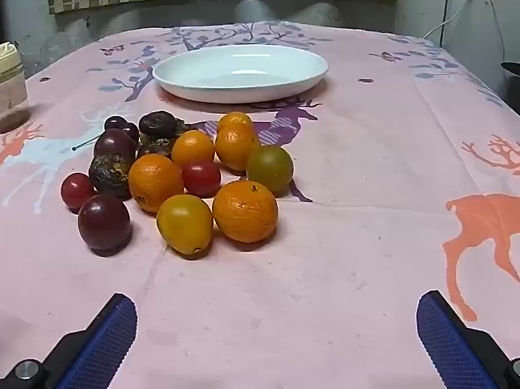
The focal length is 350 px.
Is the orange at pixel column 246, row 212 wider than what fits between fingers that open to 3in? True or false?
False

Would getting the orange at pixel column 246, row 212 to the white plate at pixel column 230, row 73 involve moving it closer to the camera or farther from the camera?
farther

The white plate at pixel column 230, row 73 is the goal: which vertical direction on screen gets the orange at pixel column 246, row 212 there?
up

